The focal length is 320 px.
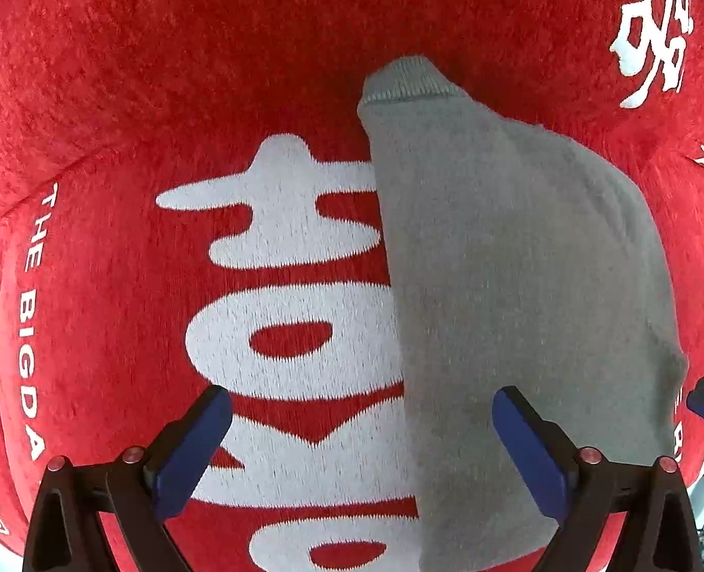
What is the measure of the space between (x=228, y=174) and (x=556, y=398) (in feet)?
0.769

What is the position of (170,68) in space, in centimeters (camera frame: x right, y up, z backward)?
(-10.4, 12.4, -12.6)

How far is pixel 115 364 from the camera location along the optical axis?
166 mm

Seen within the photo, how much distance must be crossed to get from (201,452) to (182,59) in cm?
18.9

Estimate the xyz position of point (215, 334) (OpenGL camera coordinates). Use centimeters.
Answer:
(-8.0, -2.8, -17.1)

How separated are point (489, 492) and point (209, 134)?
0.281m

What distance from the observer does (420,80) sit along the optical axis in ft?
0.527

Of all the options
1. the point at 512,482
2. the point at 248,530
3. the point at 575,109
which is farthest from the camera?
the point at 575,109

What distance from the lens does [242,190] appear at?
19.7 cm

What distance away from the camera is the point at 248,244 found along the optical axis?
18.6cm

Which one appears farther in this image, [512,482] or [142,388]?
[142,388]

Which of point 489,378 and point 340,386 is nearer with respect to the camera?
point 489,378

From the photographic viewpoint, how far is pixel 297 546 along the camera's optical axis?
0.139 metres

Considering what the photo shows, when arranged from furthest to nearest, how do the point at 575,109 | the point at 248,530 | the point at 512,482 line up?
the point at 575,109 → the point at 248,530 → the point at 512,482

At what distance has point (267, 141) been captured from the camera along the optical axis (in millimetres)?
207

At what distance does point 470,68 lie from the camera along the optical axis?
160mm

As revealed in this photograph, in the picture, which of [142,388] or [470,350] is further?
[142,388]

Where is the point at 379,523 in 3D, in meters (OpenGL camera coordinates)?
(0.015, -0.138, -0.146)

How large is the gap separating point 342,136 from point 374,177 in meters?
0.042

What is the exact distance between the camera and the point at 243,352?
0.169 metres

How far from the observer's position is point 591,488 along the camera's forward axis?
42mm

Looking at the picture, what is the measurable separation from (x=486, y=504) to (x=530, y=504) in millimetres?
25

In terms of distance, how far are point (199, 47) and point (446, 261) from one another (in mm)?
169
